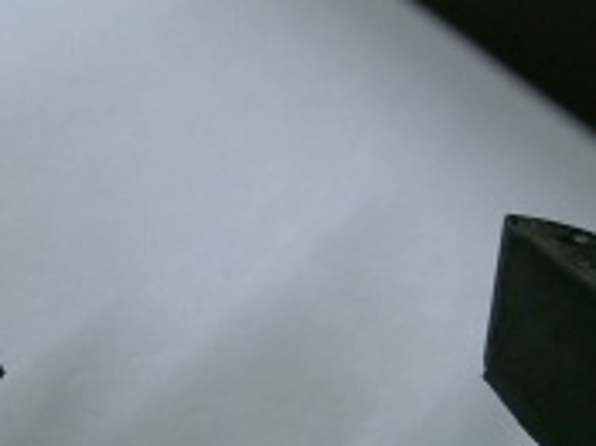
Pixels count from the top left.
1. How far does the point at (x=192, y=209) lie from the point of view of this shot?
About 0.144 meters.
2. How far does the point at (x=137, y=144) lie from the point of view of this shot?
About 0.148 meters.
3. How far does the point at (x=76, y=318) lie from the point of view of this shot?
About 0.129 meters.
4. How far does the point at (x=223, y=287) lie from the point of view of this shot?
About 0.138 meters.
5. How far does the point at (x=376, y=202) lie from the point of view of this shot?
About 0.151 meters.
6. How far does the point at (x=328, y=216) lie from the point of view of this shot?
About 0.148 meters.
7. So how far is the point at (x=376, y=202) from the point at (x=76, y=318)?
About 0.063 meters.
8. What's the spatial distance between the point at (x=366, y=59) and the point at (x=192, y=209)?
About 0.055 meters.
